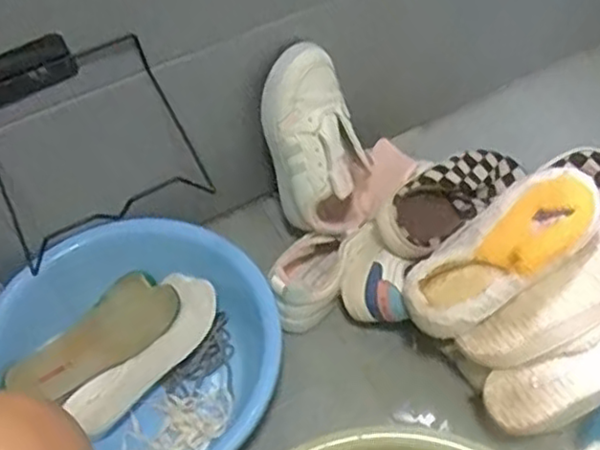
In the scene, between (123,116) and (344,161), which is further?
(344,161)

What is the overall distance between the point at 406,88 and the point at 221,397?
0.48m

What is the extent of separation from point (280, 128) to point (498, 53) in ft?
1.27

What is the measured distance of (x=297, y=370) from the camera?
0.84 metres

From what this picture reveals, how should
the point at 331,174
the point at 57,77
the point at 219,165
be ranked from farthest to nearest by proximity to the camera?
the point at 219,165 > the point at 331,174 > the point at 57,77

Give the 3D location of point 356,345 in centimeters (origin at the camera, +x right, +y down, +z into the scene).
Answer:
(7.0, 14.9, 84.4)

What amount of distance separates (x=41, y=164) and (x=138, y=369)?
266mm

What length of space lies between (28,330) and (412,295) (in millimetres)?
464

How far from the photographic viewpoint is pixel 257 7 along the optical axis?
73.5cm

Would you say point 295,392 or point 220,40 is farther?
point 295,392

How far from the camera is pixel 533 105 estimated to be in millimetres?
981

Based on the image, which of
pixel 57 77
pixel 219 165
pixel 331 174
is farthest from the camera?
pixel 219 165

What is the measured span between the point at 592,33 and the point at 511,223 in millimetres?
433

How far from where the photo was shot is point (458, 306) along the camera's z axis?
697 millimetres

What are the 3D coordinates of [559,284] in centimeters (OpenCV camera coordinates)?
(27.9, 6.4, 72.3)

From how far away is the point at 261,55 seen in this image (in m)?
0.78

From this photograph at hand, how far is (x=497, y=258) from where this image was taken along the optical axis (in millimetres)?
719

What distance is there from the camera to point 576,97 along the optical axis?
98.4 centimetres

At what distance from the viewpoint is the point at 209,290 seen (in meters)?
0.85

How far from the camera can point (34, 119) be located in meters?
0.70

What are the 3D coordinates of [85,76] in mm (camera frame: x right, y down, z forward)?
(-213, -148, 693)

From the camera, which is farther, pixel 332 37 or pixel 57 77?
pixel 332 37

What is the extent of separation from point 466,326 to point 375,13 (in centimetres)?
39.6
